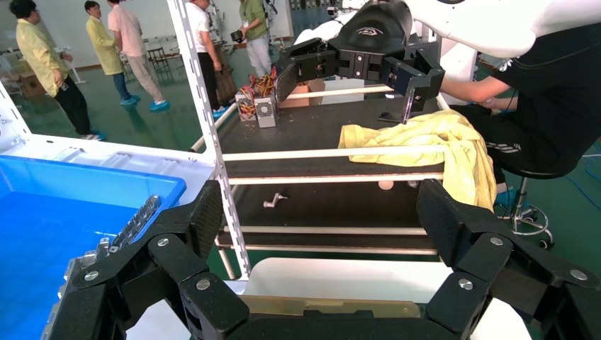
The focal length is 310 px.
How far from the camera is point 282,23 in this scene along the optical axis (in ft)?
16.217

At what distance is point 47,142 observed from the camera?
0.720 metres

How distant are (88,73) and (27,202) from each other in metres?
6.349

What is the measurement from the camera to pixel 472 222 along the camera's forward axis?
11.7 centimetres

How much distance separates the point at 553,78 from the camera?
3.370ft

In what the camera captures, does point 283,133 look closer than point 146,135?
Yes

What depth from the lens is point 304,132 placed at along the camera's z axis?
4.770 feet

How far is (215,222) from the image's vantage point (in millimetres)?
145

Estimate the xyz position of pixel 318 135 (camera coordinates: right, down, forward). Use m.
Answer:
(0.079, -0.173, 1.401)

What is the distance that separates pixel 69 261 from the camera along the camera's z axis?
41.8cm

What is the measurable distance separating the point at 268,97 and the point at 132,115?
339.3cm

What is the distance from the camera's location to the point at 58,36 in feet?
17.259

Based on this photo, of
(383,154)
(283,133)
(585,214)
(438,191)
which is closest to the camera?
(438,191)

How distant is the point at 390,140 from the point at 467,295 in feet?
3.624

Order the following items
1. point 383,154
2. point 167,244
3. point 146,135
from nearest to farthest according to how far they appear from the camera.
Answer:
point 167,244 < point 383,154 < point 146,135

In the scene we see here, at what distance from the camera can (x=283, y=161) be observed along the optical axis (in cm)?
123.5

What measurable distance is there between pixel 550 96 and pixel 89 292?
56.13 inches

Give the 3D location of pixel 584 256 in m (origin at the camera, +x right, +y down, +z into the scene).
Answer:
(1.479, 0.434, 1.598)

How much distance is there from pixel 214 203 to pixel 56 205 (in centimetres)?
56.8

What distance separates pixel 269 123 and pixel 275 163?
0.396 metres

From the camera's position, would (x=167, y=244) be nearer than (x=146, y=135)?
Yes

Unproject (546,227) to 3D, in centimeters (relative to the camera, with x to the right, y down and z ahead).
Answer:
(141.2, 31.1, 175.5)

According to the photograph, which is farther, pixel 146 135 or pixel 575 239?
pixel 146 135
